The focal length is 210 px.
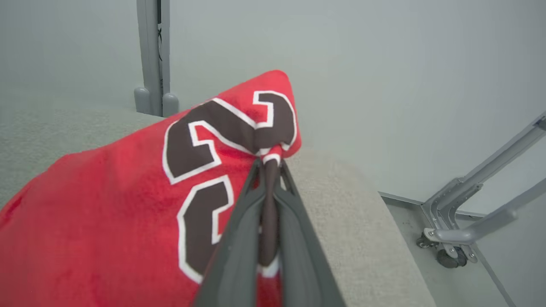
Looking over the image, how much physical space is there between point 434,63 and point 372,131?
215mm

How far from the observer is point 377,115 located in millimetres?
572

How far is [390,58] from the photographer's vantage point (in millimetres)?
474

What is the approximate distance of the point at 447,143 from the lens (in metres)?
0.63

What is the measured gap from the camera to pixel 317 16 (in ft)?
1.38

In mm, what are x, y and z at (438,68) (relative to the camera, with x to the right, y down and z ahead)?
(399, -196, 488)

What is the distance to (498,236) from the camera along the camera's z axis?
0.64 meters

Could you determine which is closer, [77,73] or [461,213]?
[77,73]

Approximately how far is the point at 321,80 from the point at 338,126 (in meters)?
0.15

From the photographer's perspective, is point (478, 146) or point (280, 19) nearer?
point (280, 19)

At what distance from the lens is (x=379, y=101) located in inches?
21.38

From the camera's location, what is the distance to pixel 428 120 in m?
0.58

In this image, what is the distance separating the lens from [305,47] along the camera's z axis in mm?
461

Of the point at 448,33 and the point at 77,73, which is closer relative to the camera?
the point at 448,33

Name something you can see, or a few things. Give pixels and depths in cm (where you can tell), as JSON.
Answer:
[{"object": "garment", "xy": [106, 205]}, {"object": "caster", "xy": [452, 256], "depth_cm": 66.2}]

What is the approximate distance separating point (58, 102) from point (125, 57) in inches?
10.86

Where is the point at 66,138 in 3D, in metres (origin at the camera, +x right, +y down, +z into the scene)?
(-0.215, -0.012, 0.207)

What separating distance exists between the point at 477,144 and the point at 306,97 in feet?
1.92
